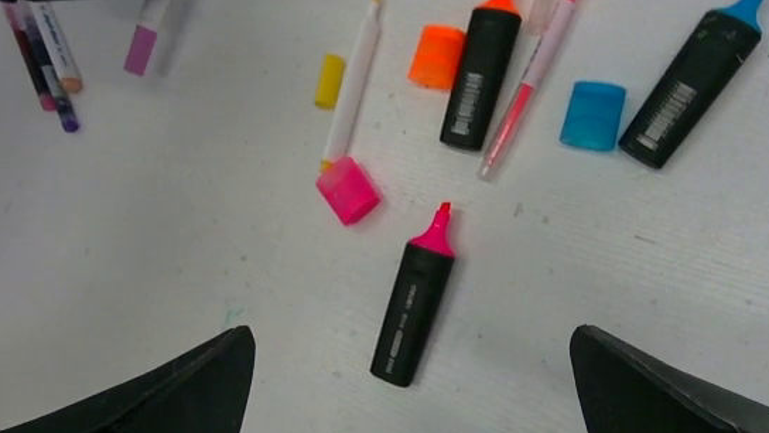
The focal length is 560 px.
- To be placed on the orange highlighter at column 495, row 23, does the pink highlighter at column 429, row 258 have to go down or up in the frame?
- up
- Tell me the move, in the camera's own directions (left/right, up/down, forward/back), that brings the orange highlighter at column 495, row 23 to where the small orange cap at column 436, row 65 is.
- left by 3.0 cm, then down by 1.7 cm, then forward by 1.5 cm
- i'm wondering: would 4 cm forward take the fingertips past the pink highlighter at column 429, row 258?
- no
